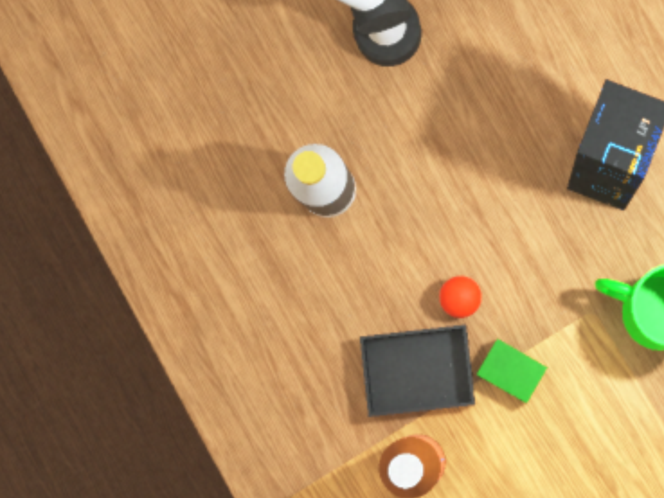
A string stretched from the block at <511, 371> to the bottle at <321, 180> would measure 0.3 metres.
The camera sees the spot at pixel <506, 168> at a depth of 1.4 metres.
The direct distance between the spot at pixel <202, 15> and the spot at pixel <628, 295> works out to 0.5 metres.
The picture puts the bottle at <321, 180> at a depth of 1.3 metres.
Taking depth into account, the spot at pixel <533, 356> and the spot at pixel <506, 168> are 0.2 metres apart.
